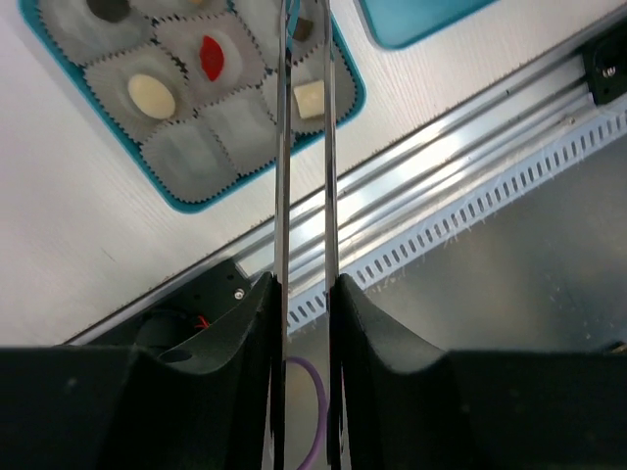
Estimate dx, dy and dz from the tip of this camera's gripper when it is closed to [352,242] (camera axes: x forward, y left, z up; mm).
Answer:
(264, -44, 13)

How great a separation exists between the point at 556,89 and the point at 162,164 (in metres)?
0.40

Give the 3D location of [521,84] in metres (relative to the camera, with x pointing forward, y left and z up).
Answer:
(0.384, -0.209, 0.154)

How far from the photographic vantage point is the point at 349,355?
0.10m

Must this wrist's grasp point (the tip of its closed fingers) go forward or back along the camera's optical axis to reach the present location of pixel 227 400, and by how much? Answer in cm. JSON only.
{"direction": "back", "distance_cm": 9.2}

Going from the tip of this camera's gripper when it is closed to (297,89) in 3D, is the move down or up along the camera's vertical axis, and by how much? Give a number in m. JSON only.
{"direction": "up", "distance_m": 0.143}

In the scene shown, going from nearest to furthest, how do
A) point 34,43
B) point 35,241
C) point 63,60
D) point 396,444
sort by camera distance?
point 396,444 < point 63,60 < point 34,43 < point 35,241

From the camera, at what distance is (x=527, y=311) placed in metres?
0.50

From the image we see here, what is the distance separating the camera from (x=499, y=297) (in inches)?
19.00

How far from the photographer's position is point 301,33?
0.31 meters

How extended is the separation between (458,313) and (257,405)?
439mm

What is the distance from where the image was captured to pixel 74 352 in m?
0.04

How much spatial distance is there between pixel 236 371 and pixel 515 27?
1.385 ft

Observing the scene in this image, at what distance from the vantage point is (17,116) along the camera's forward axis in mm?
308

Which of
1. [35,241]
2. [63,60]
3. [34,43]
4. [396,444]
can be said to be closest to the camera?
[396,444]

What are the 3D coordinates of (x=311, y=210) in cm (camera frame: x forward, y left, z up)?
(39.1, 0.4, 2.8)

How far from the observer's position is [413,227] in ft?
1.38

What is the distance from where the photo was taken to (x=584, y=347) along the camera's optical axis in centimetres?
55.1

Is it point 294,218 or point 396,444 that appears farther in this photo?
point 294,218

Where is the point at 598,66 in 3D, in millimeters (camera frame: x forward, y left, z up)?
(381, -284, 172)

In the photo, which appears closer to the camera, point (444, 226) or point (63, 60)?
point (63, 60)

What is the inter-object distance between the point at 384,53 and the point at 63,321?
0.41 meters

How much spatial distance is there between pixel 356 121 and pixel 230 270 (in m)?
0.19

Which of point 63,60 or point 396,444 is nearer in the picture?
point 396,444

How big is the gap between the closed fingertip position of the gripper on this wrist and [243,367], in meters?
0.08

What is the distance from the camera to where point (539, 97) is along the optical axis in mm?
393

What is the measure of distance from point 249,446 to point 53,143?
341 mm
